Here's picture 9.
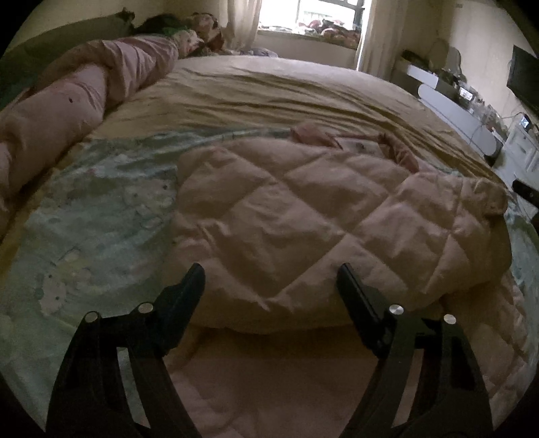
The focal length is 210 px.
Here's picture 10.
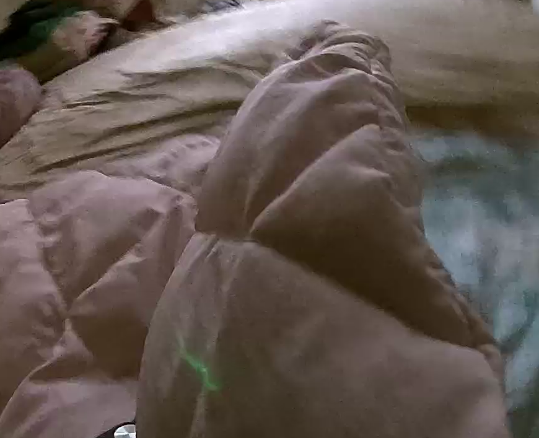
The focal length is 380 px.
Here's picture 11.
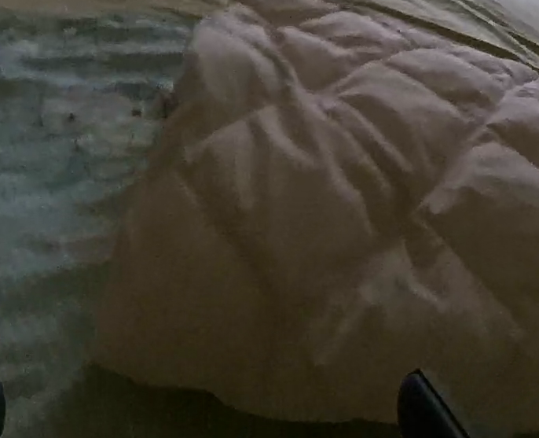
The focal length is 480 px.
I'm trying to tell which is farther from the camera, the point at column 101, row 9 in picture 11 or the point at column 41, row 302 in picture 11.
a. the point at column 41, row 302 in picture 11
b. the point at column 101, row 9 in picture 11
b. the point at column 101, row 9 in picture 11

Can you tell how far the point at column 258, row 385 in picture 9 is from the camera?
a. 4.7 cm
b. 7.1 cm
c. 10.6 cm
c. 10.6 cm

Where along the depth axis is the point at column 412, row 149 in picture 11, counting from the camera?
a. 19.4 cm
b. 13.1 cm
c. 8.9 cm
a. 19.4 cm

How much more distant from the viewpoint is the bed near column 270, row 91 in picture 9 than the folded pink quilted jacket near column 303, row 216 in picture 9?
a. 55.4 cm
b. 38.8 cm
b. 38.8 cm

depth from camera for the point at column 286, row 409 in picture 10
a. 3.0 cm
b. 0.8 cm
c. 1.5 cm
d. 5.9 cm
d. 5.9 cm

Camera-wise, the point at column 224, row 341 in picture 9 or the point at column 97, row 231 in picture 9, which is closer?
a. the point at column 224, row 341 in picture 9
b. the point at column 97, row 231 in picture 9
a. the point at column 224, row 341 in picture 9

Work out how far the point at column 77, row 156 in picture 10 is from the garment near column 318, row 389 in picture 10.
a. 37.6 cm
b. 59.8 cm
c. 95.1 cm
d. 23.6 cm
b. 59.8 cm

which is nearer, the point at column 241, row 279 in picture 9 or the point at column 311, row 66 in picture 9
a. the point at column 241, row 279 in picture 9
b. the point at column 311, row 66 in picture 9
a. the point at column 241, row 279 in picture 9

